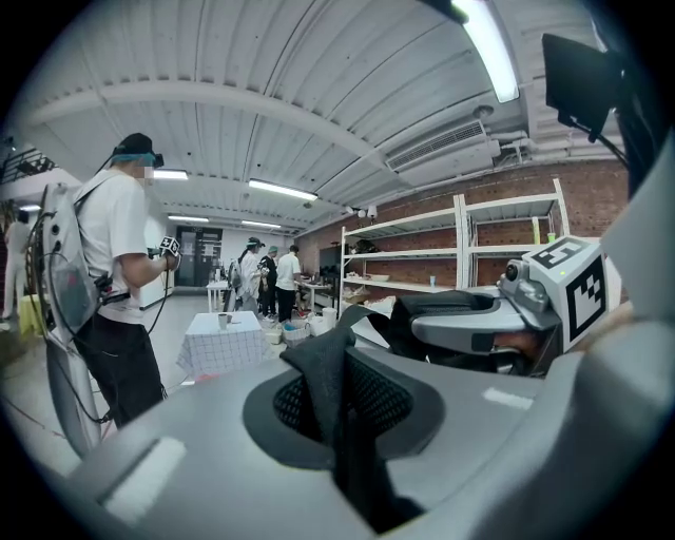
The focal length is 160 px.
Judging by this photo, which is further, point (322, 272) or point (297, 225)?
point (297, 225)

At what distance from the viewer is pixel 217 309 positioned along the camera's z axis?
373.3 cm

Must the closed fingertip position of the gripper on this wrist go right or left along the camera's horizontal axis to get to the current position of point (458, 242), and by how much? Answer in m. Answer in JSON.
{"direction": "right", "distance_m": 1.221}

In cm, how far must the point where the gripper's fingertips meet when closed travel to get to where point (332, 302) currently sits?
389.2

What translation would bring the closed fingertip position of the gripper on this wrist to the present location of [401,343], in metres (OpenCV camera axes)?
(0.069, 0.035, 0.062)

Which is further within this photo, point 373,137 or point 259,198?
point 259,198

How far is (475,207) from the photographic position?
3.989 ft

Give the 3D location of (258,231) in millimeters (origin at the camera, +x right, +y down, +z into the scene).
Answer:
(-2912, -1417, 5569)

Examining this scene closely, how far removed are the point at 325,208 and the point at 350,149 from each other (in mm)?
2643

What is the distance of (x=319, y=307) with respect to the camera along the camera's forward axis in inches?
190.46

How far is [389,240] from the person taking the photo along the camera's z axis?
286.4 centimetres

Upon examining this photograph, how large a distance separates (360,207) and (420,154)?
2112 millimetres

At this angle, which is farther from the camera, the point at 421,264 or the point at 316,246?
the point at 316,246

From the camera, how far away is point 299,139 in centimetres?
178.9

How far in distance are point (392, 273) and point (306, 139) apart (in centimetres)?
253.9

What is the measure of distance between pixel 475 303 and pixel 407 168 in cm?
239.8

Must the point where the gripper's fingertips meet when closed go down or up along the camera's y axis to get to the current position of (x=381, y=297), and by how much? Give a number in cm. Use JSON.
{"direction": "down", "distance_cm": 49.4}

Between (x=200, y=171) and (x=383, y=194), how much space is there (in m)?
3.594

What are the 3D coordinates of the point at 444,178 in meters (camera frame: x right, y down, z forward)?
(1.578, -1.321, 1.878)

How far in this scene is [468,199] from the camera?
1.730 metres

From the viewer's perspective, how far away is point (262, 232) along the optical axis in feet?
18.354

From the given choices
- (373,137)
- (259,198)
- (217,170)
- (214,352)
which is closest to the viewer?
(214,352)

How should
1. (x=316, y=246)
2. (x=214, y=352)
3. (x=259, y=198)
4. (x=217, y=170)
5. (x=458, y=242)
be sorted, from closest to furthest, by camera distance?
1. (x=214, y=352)
2. (x=458, y=242)
3. (x=217, y=170)
4. (x=259, y=198)
5. (x=316, y=246)

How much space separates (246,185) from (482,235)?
164.25 inches

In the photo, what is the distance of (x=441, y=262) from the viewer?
2.075 meters

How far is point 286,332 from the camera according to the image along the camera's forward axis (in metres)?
1.922

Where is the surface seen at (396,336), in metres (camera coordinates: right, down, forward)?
(0.072, 0.083, 0.178)
